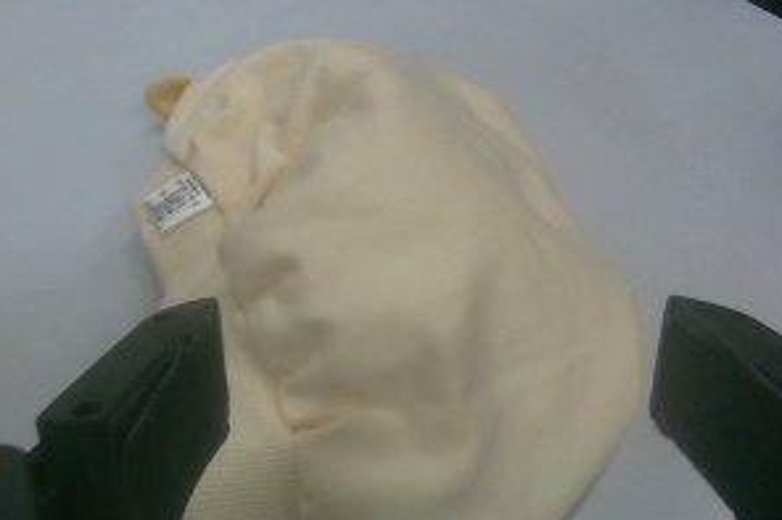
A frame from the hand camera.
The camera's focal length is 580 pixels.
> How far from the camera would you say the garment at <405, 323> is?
Around 133 millimeters.
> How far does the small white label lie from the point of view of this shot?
Around 195 millimeters.
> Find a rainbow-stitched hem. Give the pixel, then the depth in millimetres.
No rainbow-stitched hem in view, so I can't say.
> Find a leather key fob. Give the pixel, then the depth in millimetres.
I can't tell, because I don't see any leather key fob.
